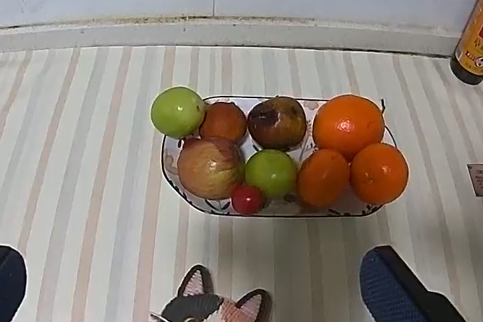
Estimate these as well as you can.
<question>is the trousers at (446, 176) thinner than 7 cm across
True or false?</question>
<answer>not in frame</answer>
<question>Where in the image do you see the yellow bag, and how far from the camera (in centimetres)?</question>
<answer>not in the image</answer>
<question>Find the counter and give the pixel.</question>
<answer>(68, 157)</answer>
